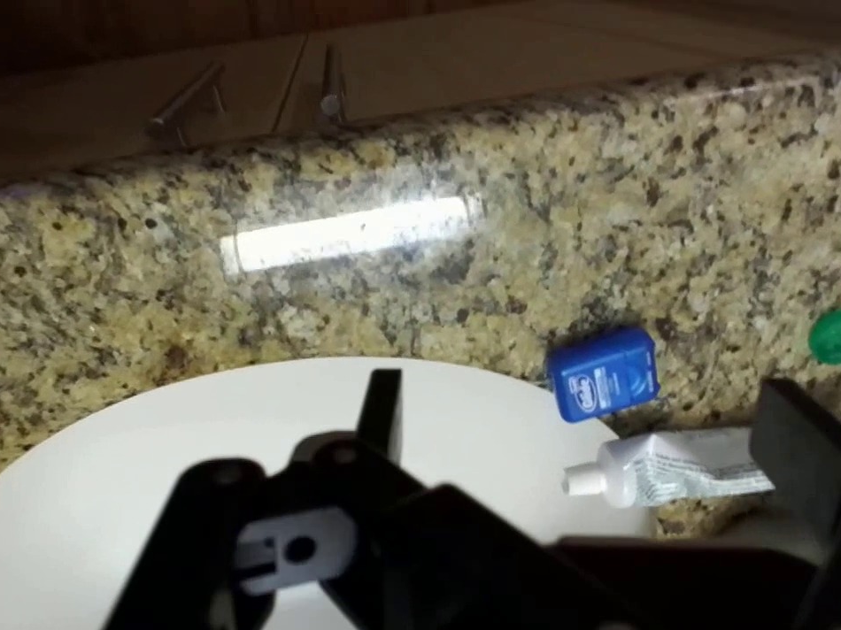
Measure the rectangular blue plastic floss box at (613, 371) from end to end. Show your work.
True size ≈ 5.1 cm
Opposite edges: (553, 390), (653, 359)
Apparent size = √((653 − 553)² + (390 − 359)²) = 105 px
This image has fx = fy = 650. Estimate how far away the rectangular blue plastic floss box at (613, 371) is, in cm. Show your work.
Distance = focal length × true size / apparent size = 650 × 5.1 / 105 = 31.6 cm
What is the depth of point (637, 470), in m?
0.338
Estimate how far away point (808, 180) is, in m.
0.301
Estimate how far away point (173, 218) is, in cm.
26.6
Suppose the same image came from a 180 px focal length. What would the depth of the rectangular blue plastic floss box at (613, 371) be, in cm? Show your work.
Distance = focal length × true size / apparent size = 180 × 5.1 / 105 = 8.7 cm
